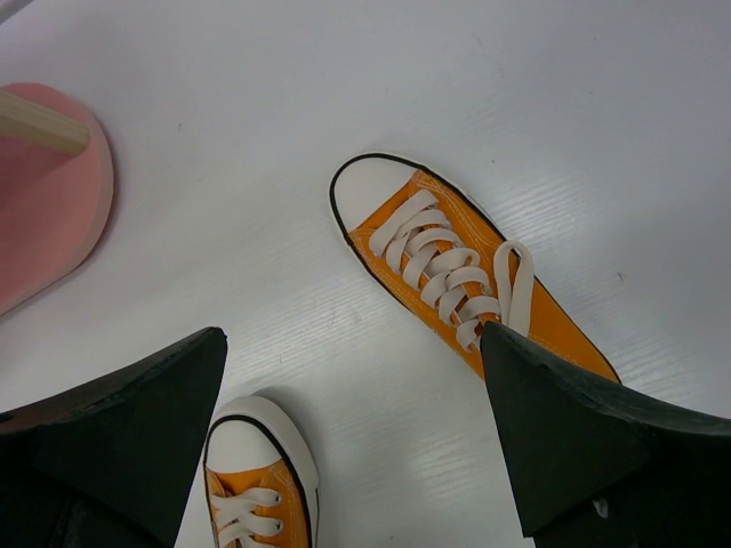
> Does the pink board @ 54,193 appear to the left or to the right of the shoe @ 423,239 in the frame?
Left
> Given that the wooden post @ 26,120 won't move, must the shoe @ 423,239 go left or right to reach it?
Left
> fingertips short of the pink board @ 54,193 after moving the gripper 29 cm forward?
No
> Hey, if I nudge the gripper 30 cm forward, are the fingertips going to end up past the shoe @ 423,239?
Yes
